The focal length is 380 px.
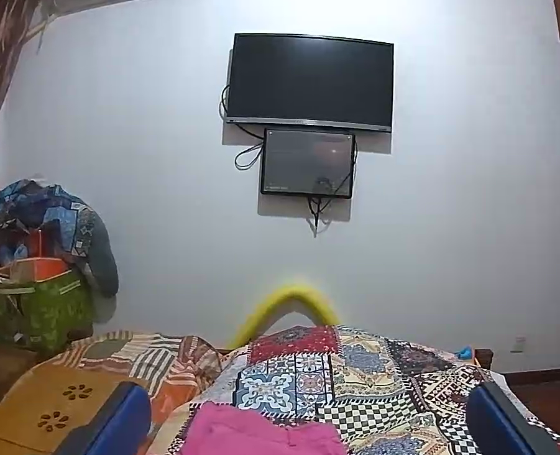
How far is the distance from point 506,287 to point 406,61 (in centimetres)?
125.0

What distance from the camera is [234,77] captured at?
63.23 inches

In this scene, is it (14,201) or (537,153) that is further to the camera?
(537,153)

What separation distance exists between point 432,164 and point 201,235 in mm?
1124

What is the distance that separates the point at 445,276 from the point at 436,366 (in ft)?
3.24

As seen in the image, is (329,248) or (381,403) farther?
(329,248)

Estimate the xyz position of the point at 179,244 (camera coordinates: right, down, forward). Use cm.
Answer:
(-47.0, 7.2, 174.2)

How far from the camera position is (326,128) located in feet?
5.30

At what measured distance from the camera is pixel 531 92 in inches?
64.12

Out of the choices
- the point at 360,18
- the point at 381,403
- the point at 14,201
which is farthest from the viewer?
the point at 360,18

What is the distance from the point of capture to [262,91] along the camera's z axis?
1605mm

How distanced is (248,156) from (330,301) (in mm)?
765

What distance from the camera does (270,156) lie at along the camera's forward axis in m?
1.63

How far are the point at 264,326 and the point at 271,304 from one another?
11.6 centimetres

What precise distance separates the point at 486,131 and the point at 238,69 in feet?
3.98

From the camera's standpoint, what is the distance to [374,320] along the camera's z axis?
5.768 ft

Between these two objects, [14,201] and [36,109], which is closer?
[14,201]

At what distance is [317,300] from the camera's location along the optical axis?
1736 millimetres

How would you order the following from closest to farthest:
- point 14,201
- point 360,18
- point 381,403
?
point 381,403 < point 14,201 < point 360,18

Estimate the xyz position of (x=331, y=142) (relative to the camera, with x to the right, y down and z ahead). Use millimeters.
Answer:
(217, -370, 1616)

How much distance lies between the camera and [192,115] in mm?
1697

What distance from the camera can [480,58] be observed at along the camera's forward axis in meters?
1.63

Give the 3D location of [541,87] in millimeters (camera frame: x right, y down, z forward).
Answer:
(1380, -816, 1624)
